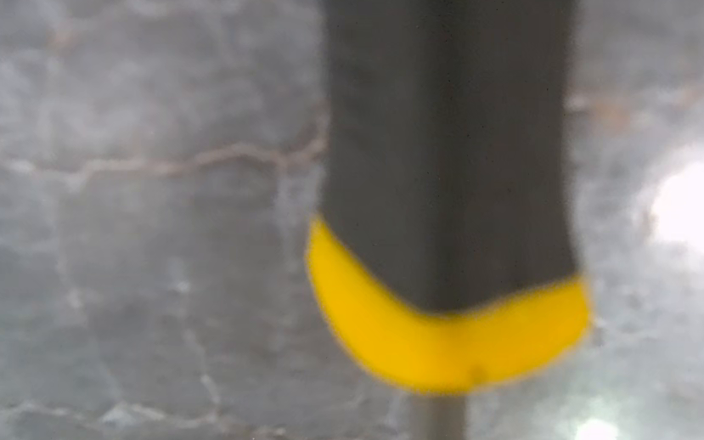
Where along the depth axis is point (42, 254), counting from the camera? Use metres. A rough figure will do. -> About 0.06 metres from the camera.
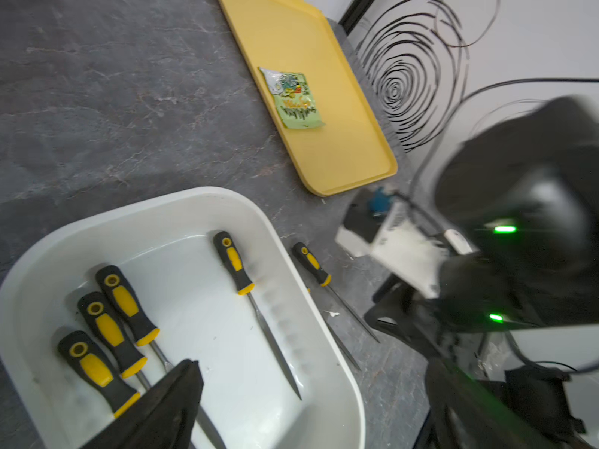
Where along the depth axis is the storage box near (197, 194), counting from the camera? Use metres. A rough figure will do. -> About 0.20 metres from the camera.
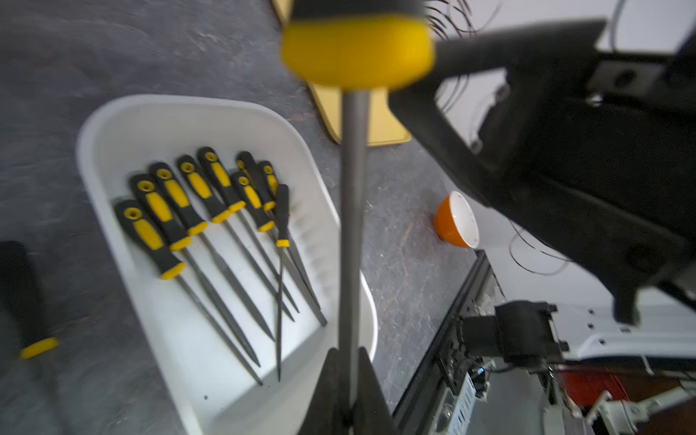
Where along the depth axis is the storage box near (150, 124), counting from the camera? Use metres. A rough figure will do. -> About 0.17 metres from the camera.
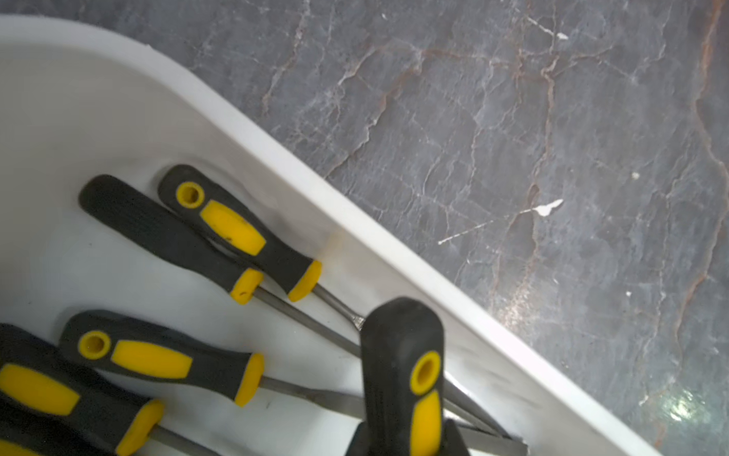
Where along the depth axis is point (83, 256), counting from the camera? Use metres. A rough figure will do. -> About 0.13 metres from the camera.
